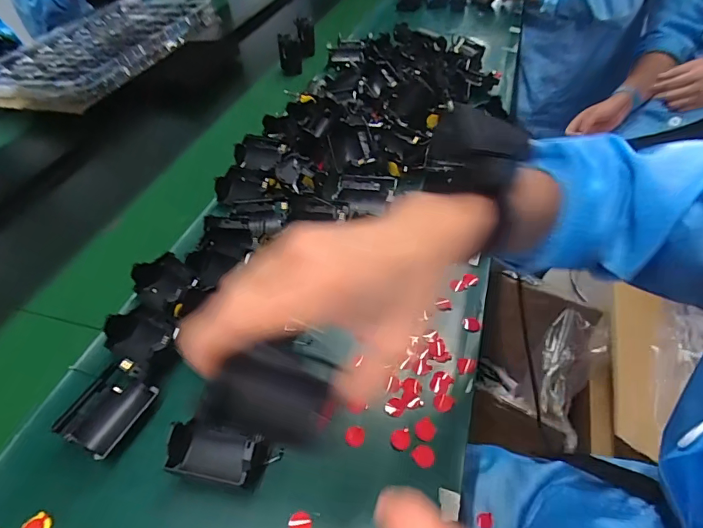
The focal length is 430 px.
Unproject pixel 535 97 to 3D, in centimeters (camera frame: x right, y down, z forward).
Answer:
(43.7, -39.7, 103.5)

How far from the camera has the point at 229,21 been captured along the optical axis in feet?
5.229

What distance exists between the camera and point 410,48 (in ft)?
2.678

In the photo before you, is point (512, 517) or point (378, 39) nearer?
point (512, 517)

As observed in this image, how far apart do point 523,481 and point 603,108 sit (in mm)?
765

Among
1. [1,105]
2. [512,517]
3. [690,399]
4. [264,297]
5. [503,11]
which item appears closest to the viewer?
[264,297]

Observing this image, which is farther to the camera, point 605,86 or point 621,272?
point 605,86

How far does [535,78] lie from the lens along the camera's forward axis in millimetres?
1050

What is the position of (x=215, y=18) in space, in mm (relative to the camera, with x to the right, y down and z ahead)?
(-349, -630, 1089)

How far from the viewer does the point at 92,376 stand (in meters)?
0.396

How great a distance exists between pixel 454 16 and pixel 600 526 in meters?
1.050

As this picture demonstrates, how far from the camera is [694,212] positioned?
29.6cm

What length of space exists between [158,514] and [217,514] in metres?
0.043

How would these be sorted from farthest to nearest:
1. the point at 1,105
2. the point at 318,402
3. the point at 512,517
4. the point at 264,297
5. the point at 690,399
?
1. the point at 1,105
2. the point at 512,517
3. the point at 690,399
4. the point at 318,402
5. the point at 264,297

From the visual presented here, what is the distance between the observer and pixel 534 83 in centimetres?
104.9

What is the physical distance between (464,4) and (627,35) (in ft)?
1.163

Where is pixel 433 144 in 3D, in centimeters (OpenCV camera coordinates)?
(10.6, -15.6, 56.5)

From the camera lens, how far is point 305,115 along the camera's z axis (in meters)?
0.659

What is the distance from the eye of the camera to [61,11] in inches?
56.09

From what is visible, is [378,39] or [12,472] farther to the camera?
[378,39]

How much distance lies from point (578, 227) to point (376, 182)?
0.267 meters

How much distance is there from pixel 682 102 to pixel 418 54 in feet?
1.572

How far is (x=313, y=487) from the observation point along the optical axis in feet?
1.081
